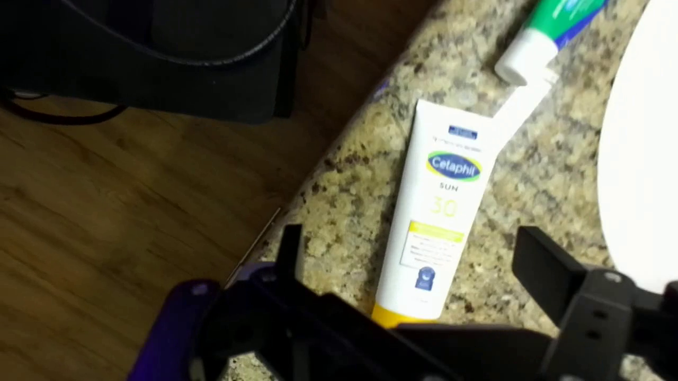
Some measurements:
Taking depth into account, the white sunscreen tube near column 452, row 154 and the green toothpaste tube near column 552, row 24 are 8.7 centimeters apart.
